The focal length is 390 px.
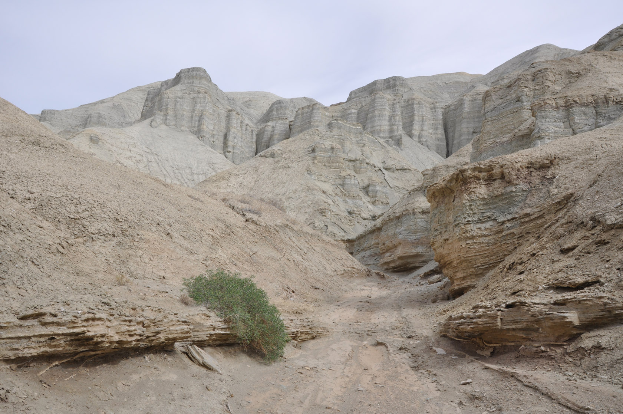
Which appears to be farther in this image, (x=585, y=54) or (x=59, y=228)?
(x=585, y=54)

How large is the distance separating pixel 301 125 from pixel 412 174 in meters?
17.2

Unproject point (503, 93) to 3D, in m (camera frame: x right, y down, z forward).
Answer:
(11.53, -6.81, 23.19)

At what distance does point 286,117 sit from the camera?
60.2 metres

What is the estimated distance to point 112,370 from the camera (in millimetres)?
5406

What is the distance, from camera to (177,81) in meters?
54.4

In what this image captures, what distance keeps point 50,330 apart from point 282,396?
3.54 metres

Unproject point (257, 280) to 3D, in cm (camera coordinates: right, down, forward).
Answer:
(-185, 250, 1310)

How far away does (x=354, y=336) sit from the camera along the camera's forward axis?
33.8 feet

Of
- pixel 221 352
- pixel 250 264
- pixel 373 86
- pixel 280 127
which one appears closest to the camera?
pixel 221 352

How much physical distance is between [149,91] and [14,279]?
61.6 metres

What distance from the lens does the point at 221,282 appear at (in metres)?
8.88

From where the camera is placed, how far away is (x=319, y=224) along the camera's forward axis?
99.0 ft

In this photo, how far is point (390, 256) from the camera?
86.0 ft

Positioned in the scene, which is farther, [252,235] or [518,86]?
[518,86]

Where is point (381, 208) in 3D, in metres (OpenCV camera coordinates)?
(6.75, 0.16, 37.03)

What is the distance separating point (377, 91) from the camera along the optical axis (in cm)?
6469

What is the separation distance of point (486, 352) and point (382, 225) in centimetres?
2138

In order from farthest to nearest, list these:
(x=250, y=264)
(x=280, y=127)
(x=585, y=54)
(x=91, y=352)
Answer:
(x=280, y=127) > (x=585, y=54) > (x=250, y=264) > (x=91, y=352)

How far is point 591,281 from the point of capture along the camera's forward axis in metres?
6.23

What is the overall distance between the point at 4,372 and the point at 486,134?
23598 mm

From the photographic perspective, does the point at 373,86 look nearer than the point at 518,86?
No

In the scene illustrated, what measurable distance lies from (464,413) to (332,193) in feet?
98.8
